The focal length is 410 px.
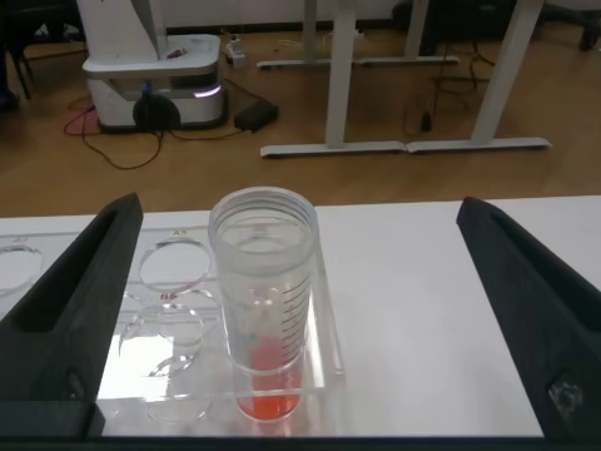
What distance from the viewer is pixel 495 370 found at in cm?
21.1

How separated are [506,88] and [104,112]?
1624 mm

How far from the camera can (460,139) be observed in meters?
1.78

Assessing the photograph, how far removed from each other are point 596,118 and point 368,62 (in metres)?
1.16

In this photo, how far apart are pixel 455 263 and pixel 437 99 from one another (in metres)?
2.01

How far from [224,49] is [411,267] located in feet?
8.76

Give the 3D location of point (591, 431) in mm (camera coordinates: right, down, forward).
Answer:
(55, 39, 80)

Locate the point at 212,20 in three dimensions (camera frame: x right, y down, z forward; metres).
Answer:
(-0.639, -1.478, 2.867)

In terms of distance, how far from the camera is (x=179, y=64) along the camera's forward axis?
64.65 inches

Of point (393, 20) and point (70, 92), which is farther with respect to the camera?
point (393, 20)

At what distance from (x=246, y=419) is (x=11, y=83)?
2.73 metres

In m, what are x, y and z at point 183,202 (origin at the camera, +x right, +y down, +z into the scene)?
(-0.420, -0.083, 1.424)

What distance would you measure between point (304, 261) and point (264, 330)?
0.03 meters

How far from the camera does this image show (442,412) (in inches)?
7.62

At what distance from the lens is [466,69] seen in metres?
2.37

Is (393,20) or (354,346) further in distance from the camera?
(393,20)

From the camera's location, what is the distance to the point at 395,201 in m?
1.45

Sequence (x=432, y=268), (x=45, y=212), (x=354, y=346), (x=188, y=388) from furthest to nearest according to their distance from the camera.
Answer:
(x=45, y=212) → (x=432, y=268) → (x=354, y=346) → (x=188, y=388)

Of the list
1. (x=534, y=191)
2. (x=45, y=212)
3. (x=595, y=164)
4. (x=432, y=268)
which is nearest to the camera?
(x=432, y=268)

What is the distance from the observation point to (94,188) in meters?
1.47

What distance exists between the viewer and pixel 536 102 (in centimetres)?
205.9

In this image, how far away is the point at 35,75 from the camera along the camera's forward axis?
2.26 metres
